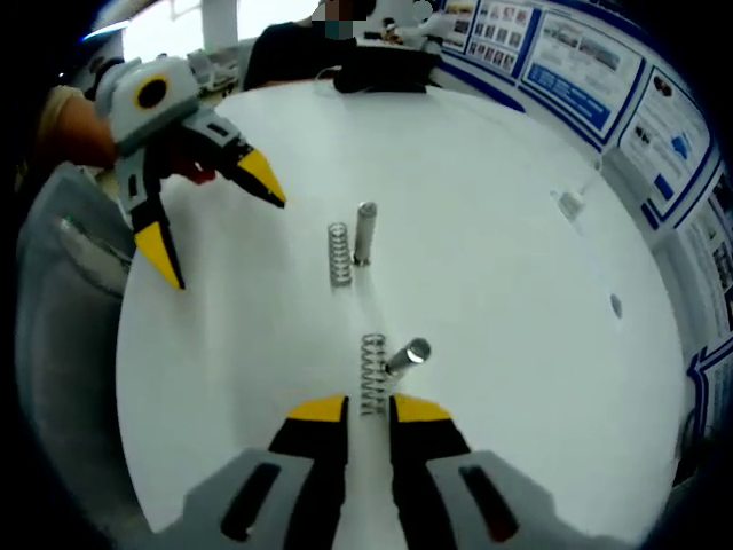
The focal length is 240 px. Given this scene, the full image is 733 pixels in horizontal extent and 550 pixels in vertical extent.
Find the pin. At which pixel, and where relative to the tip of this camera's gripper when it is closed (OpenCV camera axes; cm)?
(407, 356), offset (1.2, -2.9, -2.3)

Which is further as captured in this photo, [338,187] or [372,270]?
[338,187]

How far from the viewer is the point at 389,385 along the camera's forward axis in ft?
0.479

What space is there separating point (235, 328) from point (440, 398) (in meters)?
0.151

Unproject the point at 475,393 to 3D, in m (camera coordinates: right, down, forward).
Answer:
(0.075, 0.079, 0.147)

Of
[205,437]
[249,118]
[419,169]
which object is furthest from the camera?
[249,118]

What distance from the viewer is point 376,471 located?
0.117 metres

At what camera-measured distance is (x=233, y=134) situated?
0.442 ft

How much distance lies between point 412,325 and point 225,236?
17.8cm

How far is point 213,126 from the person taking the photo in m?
0.128

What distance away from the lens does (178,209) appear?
0.655 ft

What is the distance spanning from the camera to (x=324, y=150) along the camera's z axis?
0.263 meters

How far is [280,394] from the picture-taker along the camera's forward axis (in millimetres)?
135

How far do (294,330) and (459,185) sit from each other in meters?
0.240

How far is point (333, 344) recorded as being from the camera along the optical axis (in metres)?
0.156

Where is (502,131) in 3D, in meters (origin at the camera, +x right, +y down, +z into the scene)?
(0.294, -0.339, 0.402)

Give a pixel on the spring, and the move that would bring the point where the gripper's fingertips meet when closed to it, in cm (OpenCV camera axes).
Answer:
(371, 372), offset (-0.3, -0.3, 2.4)

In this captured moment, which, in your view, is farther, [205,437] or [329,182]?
[329,182]

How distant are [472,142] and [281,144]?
0.988ft
